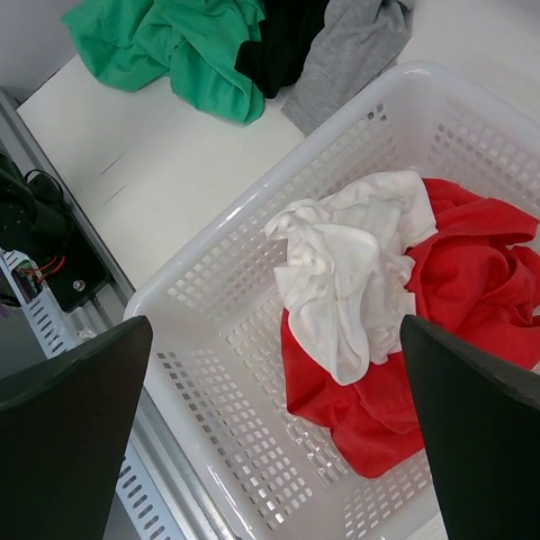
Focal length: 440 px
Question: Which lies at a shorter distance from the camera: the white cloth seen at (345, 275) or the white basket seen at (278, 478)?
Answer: The white cloth

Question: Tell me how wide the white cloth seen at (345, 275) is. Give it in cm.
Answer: 10.7 cm

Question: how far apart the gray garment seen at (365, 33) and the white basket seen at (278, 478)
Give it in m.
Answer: 0.442 m

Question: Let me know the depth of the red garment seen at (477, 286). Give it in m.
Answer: 0.311 m

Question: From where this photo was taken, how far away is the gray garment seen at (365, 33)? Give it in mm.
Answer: 459 mm

